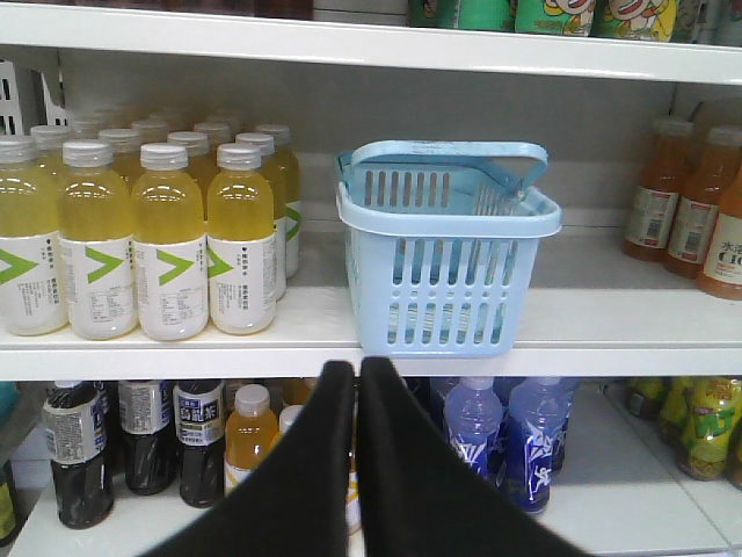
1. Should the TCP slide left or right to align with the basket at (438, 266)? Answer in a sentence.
To grasp the basket at (438, 266), the jaws have to slide right.
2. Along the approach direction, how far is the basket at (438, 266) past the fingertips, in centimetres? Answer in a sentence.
In the gripper's forward direction, the gap from the tips to the basket at (438, 266) measures 37.4 centimetres.
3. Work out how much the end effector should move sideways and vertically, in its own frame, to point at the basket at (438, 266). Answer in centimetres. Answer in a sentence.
In the end effector's frame, pointing the fingers straight at the basket at (438, 266) calls for a shift of 7.9 centimetres to the right and 12.6 centimetres down.
